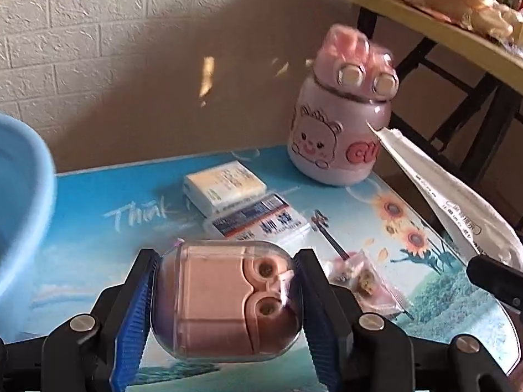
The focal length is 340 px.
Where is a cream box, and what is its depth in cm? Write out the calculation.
Location: (225, 185)
Edges: (189, 199), (254, 174)
Apparent span = sqrt((254 - 189)**2 + (199 - 174)**2) = 70 px
Real span ~ 6.6 cm
Distance from the camera = focal length * real span / apparent span = 340 * 6.6 / 70 = 32.1 cm
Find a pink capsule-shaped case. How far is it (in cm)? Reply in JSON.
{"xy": [225, 301], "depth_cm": 9.5}
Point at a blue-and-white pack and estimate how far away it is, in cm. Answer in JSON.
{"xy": [261, 223], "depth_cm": 26.7}
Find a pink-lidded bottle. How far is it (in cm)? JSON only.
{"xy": [338, 121], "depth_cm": 31.2}
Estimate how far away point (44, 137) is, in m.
0.71
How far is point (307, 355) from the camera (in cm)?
20.0
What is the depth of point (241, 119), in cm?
85.6
